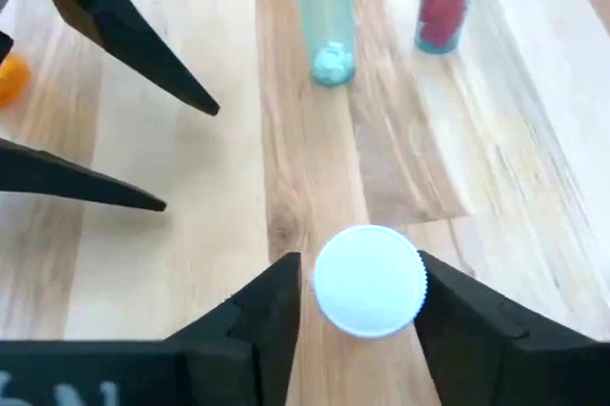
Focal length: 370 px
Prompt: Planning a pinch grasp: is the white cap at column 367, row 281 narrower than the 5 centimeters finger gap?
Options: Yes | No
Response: Yes

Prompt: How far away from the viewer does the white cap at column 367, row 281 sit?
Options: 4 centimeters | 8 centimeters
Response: 8 centimeters

